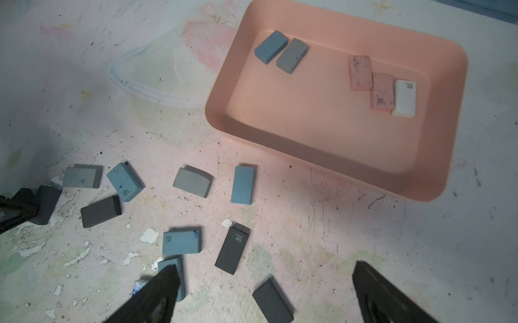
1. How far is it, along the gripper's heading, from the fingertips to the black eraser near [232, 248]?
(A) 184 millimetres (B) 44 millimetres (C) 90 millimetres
(C) 90 millimetres
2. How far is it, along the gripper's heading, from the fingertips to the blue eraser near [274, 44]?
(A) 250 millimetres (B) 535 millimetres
(A) 250 millimetres
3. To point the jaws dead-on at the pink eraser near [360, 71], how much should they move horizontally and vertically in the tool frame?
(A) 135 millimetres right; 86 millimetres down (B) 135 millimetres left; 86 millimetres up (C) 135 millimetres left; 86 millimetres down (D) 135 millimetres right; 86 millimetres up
(D) 135 millimetres right; 86 millimetres up
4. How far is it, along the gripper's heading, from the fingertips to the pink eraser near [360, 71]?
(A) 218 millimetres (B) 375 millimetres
(A) 218 millimetres
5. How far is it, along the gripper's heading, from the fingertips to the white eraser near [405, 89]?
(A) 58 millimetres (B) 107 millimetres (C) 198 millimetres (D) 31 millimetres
(C) 198 millimetres
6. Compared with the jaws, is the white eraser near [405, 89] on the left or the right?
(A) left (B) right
(B) right
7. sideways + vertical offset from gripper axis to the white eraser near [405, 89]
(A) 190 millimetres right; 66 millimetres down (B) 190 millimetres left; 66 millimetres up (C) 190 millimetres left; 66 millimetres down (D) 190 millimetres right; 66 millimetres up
(D) 190 millimetres right; 66 millimetres up
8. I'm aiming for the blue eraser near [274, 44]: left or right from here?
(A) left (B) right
(B) right
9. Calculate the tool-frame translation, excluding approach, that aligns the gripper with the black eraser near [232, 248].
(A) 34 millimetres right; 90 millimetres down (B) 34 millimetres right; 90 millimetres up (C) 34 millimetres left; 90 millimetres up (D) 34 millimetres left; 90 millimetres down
(D) 34 millimetres left; 90 millimetres down
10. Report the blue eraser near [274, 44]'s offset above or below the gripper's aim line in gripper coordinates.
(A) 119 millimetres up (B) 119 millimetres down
(A) 119 millimetres up
